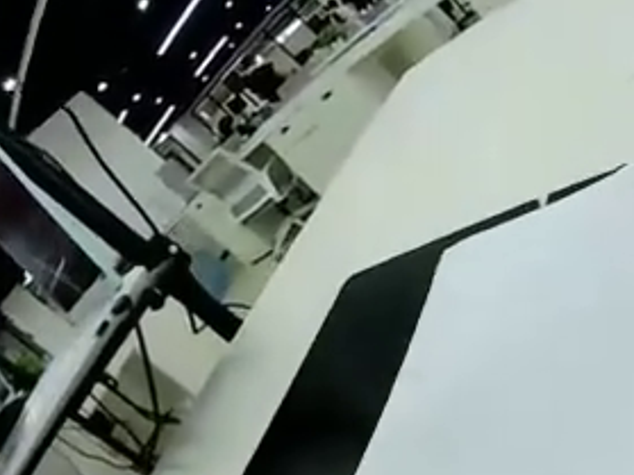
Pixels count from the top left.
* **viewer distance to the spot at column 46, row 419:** 33.7 cm
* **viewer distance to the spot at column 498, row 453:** 16.2 cm
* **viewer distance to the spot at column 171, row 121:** 543.8 cm
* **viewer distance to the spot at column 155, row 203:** 429.4 cm
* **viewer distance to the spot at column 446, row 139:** 49.7 cm
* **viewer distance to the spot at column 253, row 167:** 325.3 cm
